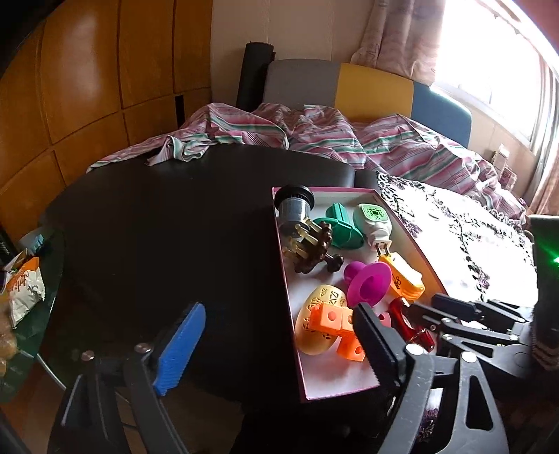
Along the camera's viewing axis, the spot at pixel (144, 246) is 10.9 inches out.
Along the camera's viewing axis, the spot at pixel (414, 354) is 2.4 inches out.
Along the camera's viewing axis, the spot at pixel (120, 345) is 6.6 inches out.
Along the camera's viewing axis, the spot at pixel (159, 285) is 9.2 inches out.
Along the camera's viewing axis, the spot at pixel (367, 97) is 30.3 inches out.
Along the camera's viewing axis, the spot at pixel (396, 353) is 2.6 inches out.
